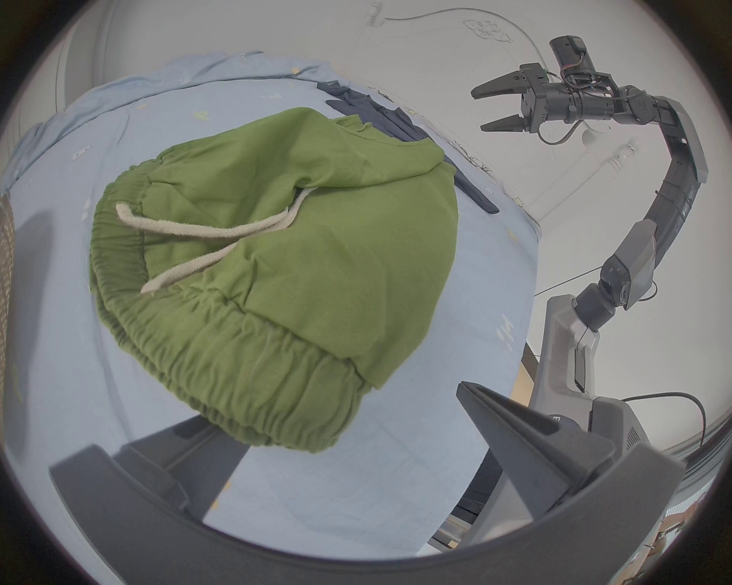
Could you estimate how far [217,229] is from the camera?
0.318 ft

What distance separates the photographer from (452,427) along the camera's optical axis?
127mm

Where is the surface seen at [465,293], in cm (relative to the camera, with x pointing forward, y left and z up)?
(20.9, -11.2, -0.1)

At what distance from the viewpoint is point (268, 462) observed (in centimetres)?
7.8

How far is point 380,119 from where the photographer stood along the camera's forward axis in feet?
1.352

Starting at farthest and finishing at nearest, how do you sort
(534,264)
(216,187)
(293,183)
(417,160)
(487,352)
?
1. (534,264)
2. (417,160)
3. (487,352)
4. (293,183)
5. (216,187)

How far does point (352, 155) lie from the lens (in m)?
0.190

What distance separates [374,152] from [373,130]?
5.64 inches

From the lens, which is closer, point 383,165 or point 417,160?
point 383,165

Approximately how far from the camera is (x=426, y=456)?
10.9cm

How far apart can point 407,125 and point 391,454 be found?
773 mm

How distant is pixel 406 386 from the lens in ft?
0.429

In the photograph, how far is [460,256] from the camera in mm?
241

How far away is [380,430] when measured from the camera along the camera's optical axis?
10.9cm

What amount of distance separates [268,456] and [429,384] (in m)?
0.118

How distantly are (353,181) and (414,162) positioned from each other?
169 millimetres

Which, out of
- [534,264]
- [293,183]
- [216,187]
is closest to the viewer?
[216,187]

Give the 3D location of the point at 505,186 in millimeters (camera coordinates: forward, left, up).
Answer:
(630, -557, 426)

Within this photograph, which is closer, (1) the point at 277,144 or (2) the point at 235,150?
(2) the point at 235,150

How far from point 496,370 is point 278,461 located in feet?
0.671

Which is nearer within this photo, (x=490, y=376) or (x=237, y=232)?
(x=237, y=232)

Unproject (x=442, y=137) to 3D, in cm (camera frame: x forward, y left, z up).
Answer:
(67.8, -32.4, 66.4)

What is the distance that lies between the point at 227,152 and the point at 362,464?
8.34 inches
